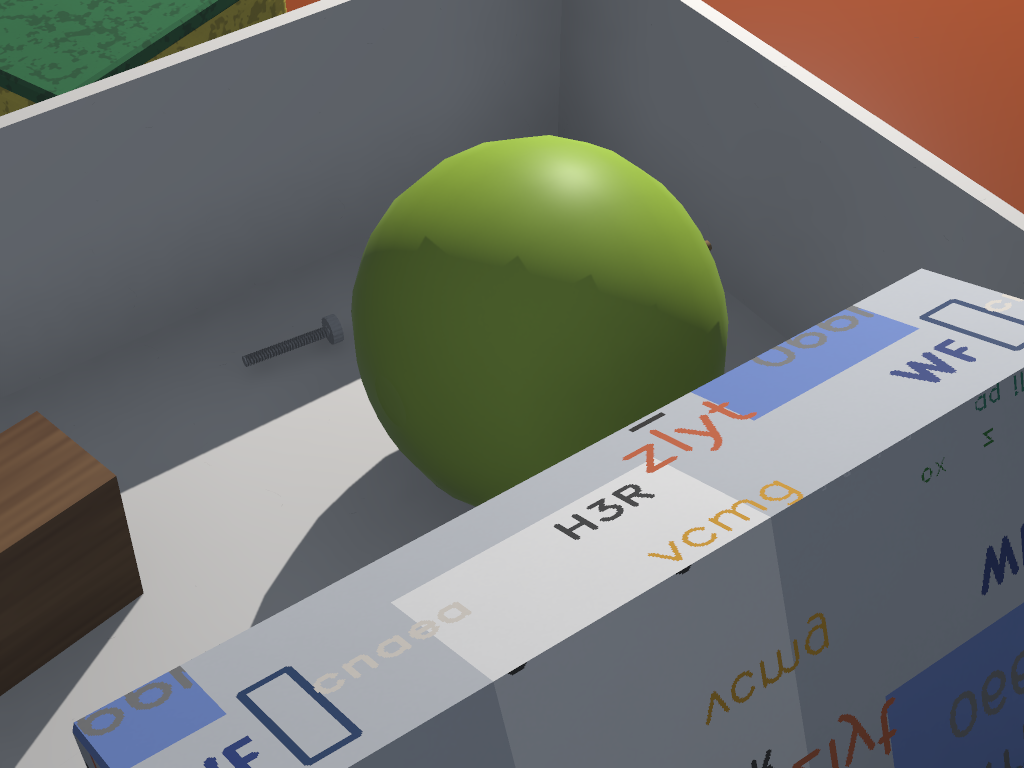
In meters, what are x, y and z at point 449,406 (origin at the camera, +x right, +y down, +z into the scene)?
(-0.012, 0.004, 0.331)

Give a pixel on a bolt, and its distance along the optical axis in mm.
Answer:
[325,331], 416 mm

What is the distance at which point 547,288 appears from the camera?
1.056 feet

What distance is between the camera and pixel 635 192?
13.29 inches

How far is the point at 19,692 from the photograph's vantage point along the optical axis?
34.4 cm

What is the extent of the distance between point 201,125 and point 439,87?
0.068 metres

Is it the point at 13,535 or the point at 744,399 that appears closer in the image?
the point at 744,399

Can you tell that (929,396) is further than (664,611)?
Yes

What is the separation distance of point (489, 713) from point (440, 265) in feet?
0.384

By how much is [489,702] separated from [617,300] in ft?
0.365

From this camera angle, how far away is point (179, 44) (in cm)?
46.3

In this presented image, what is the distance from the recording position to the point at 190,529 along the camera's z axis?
0.375m

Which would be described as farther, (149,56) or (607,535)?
(149,56)

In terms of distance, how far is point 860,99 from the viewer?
501 mm

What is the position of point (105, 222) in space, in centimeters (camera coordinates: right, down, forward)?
(-9.5, -3.8, 39.3)

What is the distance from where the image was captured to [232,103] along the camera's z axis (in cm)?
39.5

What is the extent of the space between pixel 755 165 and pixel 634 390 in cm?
9.7

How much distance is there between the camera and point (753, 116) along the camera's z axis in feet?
1.295
